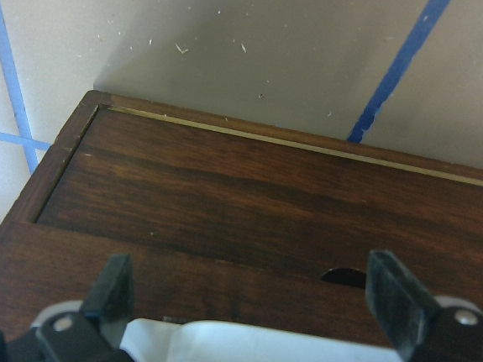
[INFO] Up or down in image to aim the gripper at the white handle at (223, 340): down
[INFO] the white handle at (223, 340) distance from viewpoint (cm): 14.8
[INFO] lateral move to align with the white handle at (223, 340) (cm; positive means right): -1.0
